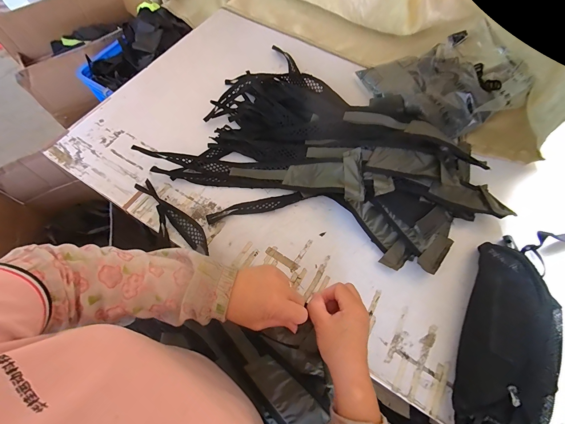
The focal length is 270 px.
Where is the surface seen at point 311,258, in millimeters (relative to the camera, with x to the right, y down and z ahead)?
(54, 88, 500)

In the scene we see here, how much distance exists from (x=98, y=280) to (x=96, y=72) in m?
0.940

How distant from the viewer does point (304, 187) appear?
0.540m

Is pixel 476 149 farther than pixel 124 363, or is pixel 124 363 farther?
pixel 476 149

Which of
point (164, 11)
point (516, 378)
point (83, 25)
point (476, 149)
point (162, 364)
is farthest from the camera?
point (83, 25)

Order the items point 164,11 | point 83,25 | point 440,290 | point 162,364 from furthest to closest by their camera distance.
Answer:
point 83,25 > point 164,11 > point 440,290 > point 162,364

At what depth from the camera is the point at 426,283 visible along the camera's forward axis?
0.472 m

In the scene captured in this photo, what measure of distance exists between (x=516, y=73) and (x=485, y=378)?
65.7 cm

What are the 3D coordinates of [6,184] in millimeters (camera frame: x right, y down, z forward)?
(-927, -93, 891)

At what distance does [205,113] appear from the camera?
2.052 feet

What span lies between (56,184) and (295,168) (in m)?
1.009

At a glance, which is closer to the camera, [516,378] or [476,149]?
[516,378]

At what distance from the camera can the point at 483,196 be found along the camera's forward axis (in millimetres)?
523

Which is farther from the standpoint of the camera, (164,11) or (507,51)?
(164,11)

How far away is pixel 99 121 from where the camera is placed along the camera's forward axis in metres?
0.636

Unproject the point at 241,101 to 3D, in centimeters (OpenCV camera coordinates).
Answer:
(-9.7, -26.4, 63.2)

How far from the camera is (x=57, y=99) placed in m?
1.046

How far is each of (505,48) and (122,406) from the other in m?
0.938

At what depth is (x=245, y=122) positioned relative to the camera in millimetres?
617

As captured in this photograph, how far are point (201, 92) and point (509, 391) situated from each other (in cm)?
79.3

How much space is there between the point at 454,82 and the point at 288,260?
56.0cm

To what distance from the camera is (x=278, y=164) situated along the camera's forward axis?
555 mm

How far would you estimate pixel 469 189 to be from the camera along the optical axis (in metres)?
0.527
